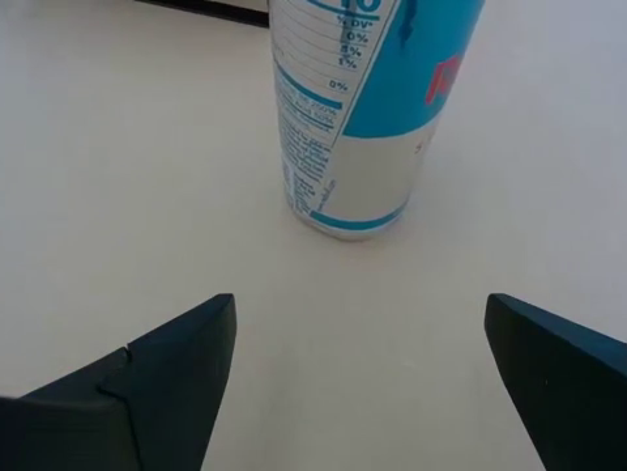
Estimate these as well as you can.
Between the tall blue can seen at [358, 119] and the point at [174, 28], what's closest to the camera?
Answer:
the tall blue can seen at [358, 119]
Between the point at [515, 318] and the point at [144, 175], what's closest to the camera?
Answer:
the point at [515, 318]
Between the point at [493, 391] and the point at [391, 234], what's closest to the camera?
Answer:
the point at [493, 391]
For this image, determine the depth of the point at [261, 244].
Answer:
17.2 centimeters
Can you tell how far the point at [400, 204] is from the camera?
Answer:
16.2 centimeters
how far between the point at [174, 28] and the tall blue can seen at [358, 119]
Answer:
17.0 centimeters
How much distance lies between the point at [391, 234] and the point at [261, 244], point to point?
Answer:
5.3 centimeters
